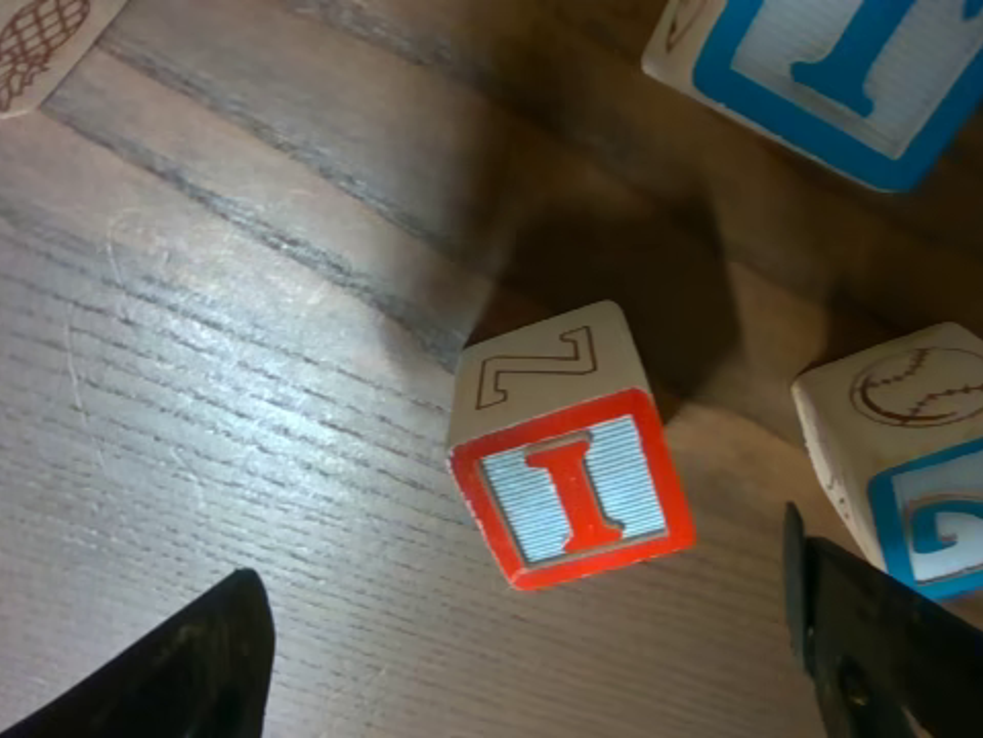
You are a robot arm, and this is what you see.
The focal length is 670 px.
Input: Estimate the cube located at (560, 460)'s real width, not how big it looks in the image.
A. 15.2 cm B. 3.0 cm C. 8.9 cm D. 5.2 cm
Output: B
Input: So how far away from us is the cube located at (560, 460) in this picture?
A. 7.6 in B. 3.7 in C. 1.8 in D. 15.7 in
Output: B
